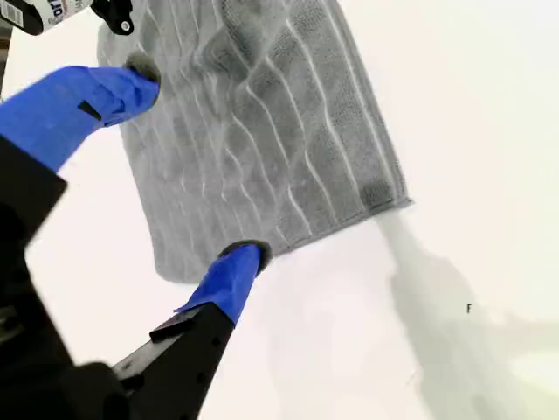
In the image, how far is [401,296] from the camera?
246mm

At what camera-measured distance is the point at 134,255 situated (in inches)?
19.73

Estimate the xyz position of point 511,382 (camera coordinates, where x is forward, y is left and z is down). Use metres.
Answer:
(0.206, -0.119, 0.090)

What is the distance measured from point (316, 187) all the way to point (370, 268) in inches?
2.60

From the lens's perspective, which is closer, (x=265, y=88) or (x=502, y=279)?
(x=502, y=279)

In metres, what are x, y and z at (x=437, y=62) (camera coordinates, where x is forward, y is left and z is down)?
(0.219, -0.085, -0.081)

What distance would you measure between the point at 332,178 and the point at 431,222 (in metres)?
0.071

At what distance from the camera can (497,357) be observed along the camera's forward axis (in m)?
0.211

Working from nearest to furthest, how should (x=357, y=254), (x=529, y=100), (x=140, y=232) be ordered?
(x=529, y=100), (x=357, y=254), (x=140, y=232)

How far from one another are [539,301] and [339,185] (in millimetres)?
128

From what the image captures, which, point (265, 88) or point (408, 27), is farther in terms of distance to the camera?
point (265, 88)

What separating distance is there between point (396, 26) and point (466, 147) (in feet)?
0.272

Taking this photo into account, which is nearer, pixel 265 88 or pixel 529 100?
pixel 529 100

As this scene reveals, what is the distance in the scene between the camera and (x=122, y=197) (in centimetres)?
50.6

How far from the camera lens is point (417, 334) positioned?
241 millimetres

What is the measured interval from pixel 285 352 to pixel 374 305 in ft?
0.331

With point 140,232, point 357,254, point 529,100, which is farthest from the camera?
point 140,232

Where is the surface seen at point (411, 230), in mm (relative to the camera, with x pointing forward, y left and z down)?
(238, -78, 13)

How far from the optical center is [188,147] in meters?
0.389

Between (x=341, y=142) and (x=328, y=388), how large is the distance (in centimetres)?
18.0

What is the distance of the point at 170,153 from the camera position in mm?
415

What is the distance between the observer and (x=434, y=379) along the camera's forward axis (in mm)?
236

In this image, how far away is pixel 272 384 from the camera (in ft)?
1.111
